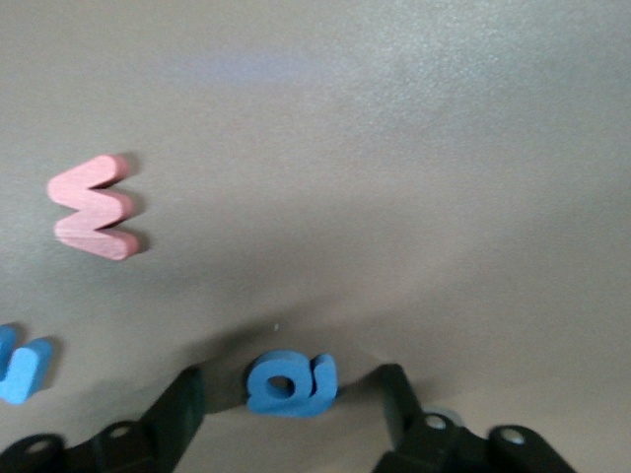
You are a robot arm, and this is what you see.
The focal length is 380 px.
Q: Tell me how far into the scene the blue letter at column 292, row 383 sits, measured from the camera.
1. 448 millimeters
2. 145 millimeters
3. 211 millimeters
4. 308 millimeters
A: 2
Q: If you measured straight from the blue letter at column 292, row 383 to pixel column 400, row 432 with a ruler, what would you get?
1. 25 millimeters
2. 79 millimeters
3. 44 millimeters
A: 3
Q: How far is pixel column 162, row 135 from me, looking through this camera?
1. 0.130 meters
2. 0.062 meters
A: 1
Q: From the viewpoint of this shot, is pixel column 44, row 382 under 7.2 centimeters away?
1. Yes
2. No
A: 2
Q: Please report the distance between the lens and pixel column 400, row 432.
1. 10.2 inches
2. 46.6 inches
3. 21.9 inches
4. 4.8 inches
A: 4
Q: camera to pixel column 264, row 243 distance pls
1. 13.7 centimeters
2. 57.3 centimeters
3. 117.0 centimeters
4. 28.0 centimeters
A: 1
